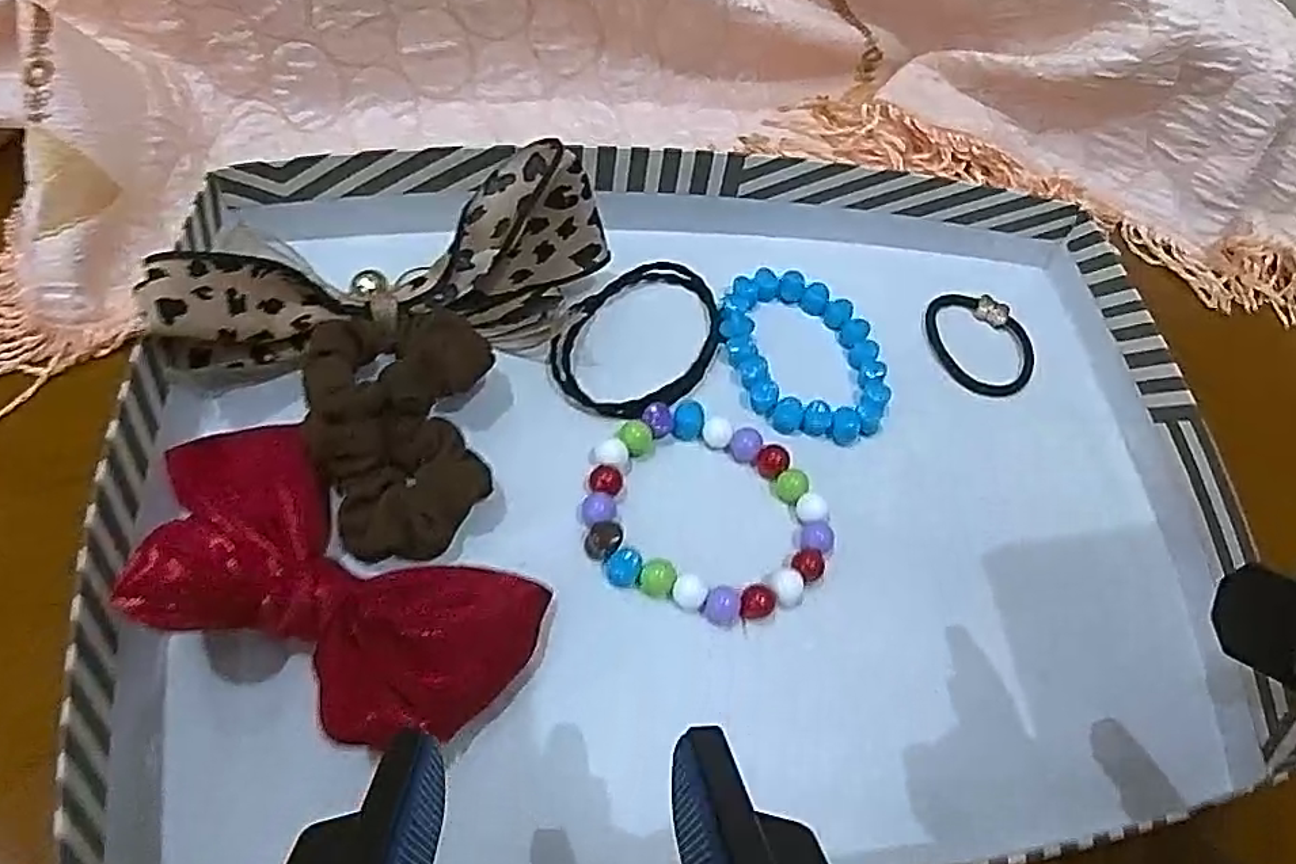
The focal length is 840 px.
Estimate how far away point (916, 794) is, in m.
0.196
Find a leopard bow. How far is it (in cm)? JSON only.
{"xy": [224, 315], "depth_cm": 20.8}
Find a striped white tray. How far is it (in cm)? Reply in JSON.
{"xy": [1002, 677], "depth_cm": 21.2}
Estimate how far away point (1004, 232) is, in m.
0.278
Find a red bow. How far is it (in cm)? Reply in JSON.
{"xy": [421, 646], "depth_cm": 19.4}
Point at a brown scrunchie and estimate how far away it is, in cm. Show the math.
Location: (406, 475)
Opposite edges: (304, 438), (462, 435)
Apparent span = sqrt((462 - 304)^2 + (438 - 435)^2) = 158 px
True span ≈ 4.3 cm
Distance from the camera = focal length * true span / apparent span = 840 * 4.3 / 158 = 22.9 cm
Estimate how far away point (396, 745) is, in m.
0.112
